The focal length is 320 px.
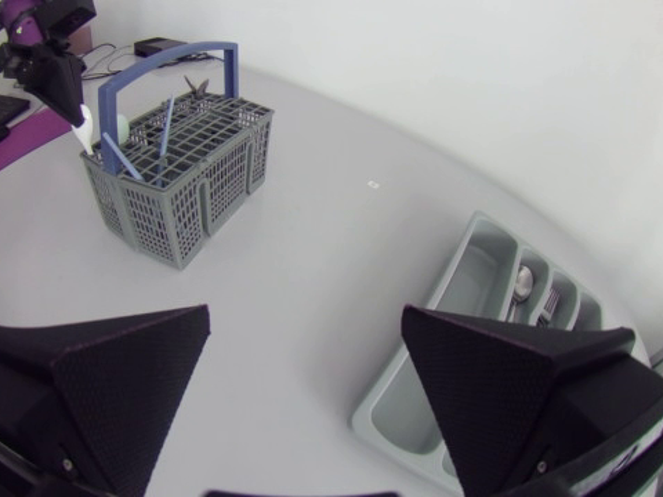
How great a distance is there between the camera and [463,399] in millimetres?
73

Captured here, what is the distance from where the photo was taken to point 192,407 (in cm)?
23.6

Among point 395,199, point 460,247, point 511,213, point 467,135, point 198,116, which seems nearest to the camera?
point 198,116

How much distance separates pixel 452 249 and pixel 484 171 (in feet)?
1.077

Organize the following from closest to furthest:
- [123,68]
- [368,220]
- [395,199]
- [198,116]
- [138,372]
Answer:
[138,372], [198,116], [368,220], [395,199], [123,68]

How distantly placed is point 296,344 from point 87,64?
133.2cm

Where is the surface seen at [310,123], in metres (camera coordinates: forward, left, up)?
(0.641, 0.044, 0.270)

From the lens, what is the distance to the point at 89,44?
1.309m

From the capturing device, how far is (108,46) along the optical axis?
994 millimetres

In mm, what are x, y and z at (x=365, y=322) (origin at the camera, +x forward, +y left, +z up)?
(341, -38, -82)

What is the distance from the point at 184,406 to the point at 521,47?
2.582 ft

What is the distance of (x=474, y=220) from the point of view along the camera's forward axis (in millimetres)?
419

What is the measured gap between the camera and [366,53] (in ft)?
2.136

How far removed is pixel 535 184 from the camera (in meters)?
0.604

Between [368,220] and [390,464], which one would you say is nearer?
[390,464]

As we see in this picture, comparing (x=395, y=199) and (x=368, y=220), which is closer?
(x=368, y=220)

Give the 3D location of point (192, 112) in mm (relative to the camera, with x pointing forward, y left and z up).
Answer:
(348, 177, 175)

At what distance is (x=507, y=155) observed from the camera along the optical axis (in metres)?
0.611

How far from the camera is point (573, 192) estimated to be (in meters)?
0.551

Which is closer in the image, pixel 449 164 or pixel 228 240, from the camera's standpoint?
pixel 228 240

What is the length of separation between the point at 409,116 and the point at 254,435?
2.347 ft

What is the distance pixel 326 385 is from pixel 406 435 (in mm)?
94

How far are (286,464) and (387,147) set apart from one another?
0.598 meters
